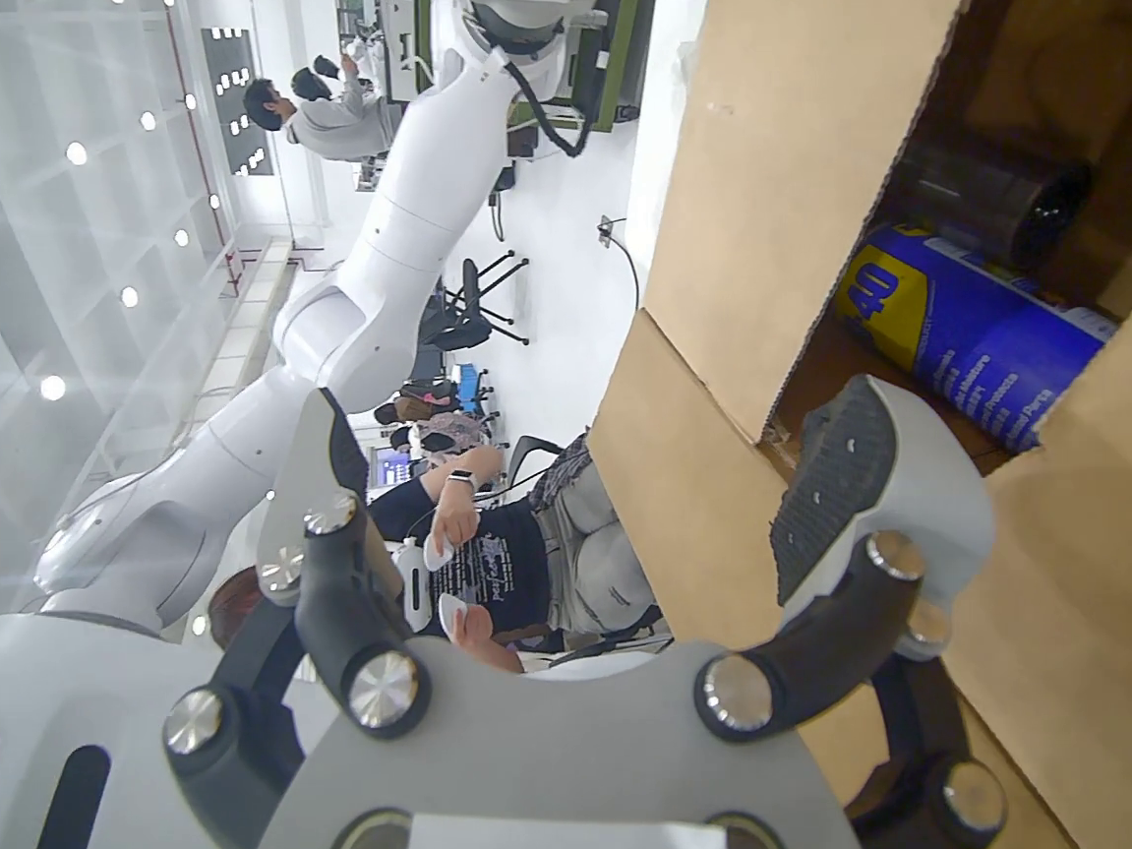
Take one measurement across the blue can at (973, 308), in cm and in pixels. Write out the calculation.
True size ≈ 5.8 cm
Opposite edges: (923, 382), (1001, 269)
Apparent size = √((1001 − 923)² + (382 − 269)²) = 137 px
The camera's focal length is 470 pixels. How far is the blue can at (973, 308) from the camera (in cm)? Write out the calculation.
Depth = focal length × true size ÷ apparent size = 470 × 5.8 ÷ 137 = 19.9 cm
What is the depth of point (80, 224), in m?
4.126
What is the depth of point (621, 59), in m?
1.575
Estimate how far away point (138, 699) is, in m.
0.275
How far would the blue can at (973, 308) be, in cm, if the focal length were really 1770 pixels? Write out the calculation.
Depth = focal length × true size ÷ apparent size = 1770 × 5.8 ÷ 137 = 74.9 cm
